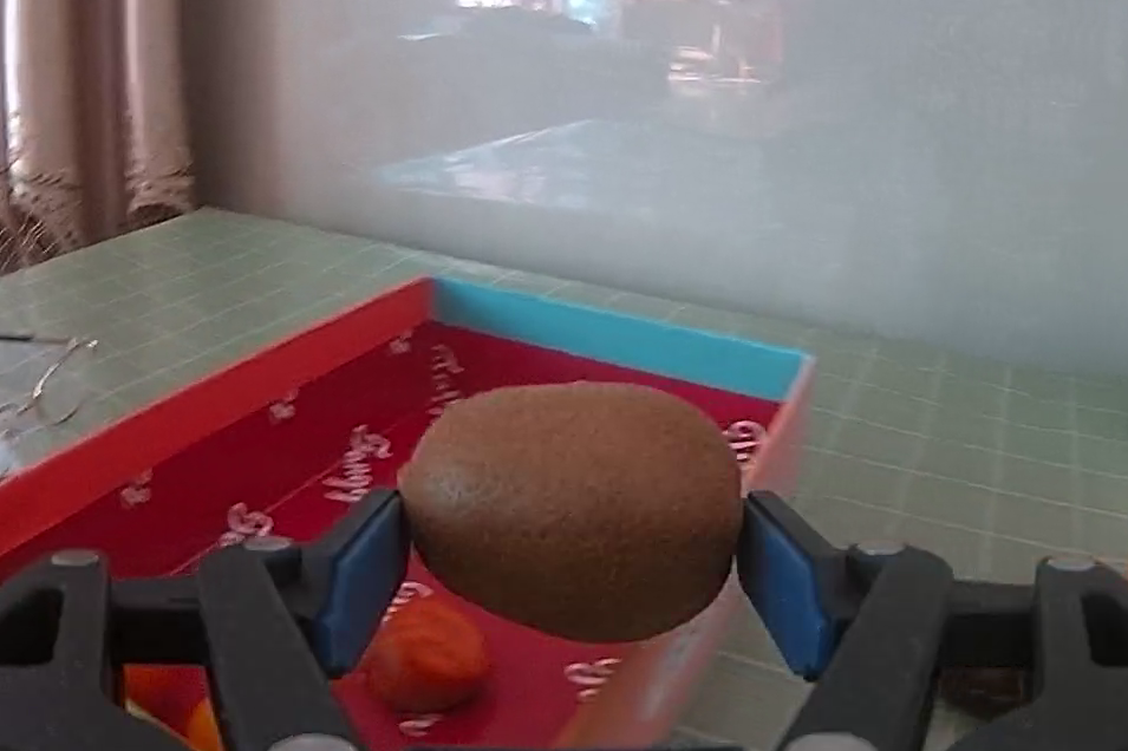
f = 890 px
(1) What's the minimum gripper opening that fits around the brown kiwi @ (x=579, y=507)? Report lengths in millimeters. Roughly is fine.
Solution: 46 millimeters
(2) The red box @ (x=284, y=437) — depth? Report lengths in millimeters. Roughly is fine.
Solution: 294 millimeters
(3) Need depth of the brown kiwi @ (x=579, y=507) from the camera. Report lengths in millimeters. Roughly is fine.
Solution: 111 millimeters
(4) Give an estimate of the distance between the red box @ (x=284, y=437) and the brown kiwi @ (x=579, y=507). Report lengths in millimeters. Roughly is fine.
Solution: 211 millimeters
